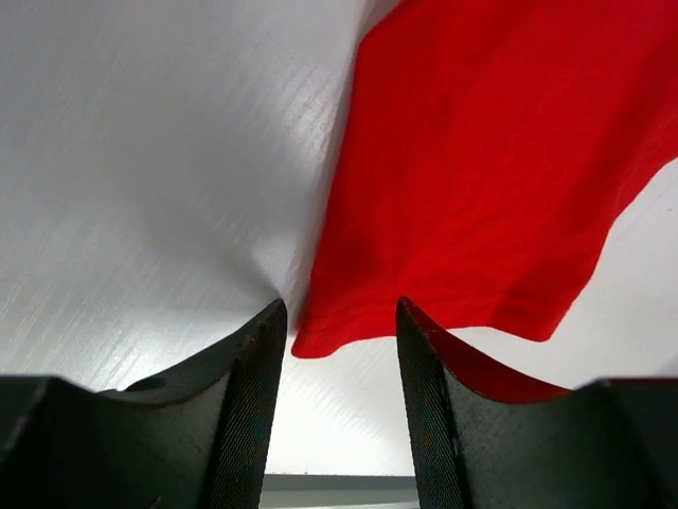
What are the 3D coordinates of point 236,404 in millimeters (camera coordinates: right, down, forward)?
(-22, 30, 84)

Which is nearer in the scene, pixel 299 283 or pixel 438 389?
pixel 438 389

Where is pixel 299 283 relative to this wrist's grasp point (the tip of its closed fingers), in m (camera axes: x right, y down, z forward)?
(-0.014, -0.008, 0.002)

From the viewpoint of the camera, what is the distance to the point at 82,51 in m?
0.089

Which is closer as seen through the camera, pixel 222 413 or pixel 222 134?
pixel 222 413

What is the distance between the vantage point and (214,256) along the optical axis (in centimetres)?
13.1

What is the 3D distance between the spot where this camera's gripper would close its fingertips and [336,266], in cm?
1.5

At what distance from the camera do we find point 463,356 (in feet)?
0.299

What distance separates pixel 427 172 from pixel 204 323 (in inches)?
3.69

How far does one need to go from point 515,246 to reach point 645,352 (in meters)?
0.249

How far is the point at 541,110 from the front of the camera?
0.486 ft

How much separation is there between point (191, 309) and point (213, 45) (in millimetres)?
82

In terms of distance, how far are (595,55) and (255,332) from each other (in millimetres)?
149

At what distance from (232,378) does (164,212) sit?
0.058 m

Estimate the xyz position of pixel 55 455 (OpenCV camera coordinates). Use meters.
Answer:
(-0.026, 0.018, 0.037)

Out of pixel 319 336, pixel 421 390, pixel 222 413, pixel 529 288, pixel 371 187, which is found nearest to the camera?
pixel 222 413

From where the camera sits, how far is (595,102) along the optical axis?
0.514 ft

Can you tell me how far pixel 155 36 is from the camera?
0.302ft

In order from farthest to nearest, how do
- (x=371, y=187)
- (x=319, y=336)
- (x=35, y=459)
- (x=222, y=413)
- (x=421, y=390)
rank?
1. (x=319, y=336)
2. (x=371, y=187)
3. (x=421, y=390)
4. (x=222, y=413)
5. (x=35, y=459)

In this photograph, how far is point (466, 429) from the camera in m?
0.066

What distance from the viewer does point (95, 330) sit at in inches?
5.08

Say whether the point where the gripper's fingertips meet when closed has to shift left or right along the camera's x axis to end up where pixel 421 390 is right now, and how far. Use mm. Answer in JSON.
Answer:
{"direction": "right", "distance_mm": 21}

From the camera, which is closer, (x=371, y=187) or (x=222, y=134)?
(x=222, y=134)

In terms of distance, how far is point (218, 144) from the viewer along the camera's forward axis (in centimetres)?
11.1

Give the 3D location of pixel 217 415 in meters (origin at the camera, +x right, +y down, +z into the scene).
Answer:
(-0.022, 0.028, 0.072)

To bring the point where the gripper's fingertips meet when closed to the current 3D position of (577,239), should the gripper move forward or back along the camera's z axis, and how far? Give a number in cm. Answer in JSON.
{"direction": "forward", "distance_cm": 4.7}
